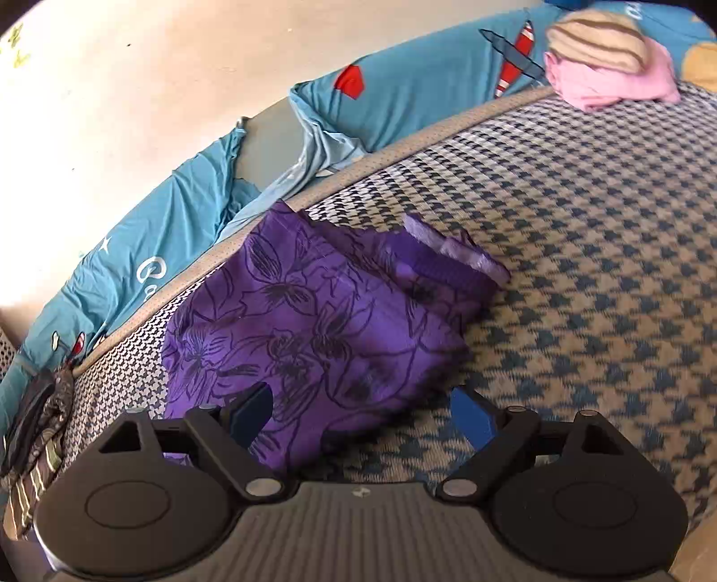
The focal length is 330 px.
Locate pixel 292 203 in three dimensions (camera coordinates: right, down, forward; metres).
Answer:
(-0.102, -0.157, 0.478)

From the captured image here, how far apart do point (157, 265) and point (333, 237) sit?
41.1cm

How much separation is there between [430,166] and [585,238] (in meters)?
0.239

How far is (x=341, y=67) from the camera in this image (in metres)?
0.487

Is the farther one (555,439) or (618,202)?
(618,202)

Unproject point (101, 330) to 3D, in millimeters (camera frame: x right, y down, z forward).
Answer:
(-548, 48, 545)

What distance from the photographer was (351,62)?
484mm

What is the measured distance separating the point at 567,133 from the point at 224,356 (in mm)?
443

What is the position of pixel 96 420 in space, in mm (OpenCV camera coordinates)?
(-431, 185, 391)

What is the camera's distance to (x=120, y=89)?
0.401 metres

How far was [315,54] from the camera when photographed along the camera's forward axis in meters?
0.463

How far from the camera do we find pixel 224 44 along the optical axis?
0.415 metres

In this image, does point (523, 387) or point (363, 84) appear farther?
point (363, 84)

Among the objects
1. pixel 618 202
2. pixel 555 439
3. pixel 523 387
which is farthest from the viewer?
pixel 618 202

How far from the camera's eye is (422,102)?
1.486 feet

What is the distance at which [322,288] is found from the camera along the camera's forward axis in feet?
0.873

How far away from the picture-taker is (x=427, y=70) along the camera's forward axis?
1.415 feet

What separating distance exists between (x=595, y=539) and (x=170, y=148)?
70.5 cm

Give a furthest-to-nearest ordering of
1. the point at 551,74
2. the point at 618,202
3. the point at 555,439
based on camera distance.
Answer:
the point at 551,74 → the point at 618,202 → the point at 555,439

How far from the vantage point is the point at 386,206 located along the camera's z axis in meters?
0.370

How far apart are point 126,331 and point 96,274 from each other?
0.455 ft

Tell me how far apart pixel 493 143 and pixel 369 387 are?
1.167ft

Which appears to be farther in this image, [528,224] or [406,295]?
[528,224]
